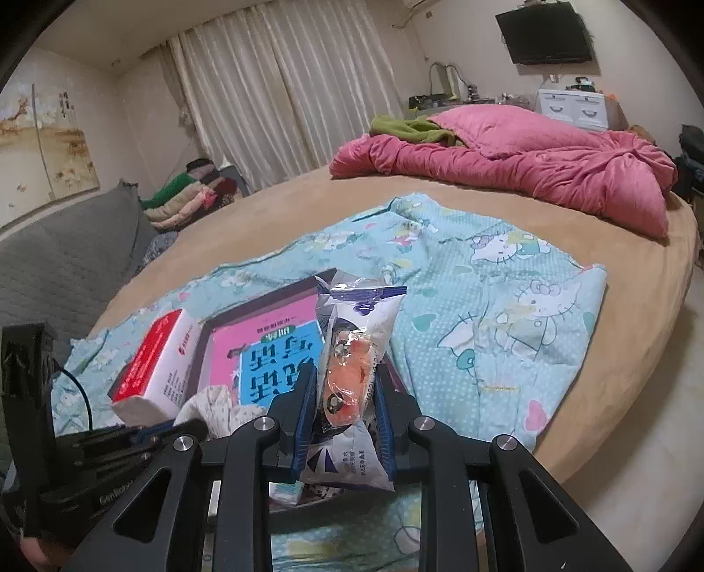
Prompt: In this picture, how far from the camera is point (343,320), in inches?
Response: 5.0 in

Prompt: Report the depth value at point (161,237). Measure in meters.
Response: 1.423 m

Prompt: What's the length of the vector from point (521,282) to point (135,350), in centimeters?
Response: 72.6 cm

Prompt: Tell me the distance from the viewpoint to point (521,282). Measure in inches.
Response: 11.0 in

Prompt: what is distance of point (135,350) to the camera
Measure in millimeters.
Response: 471 mm

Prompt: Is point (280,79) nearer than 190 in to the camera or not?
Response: yes

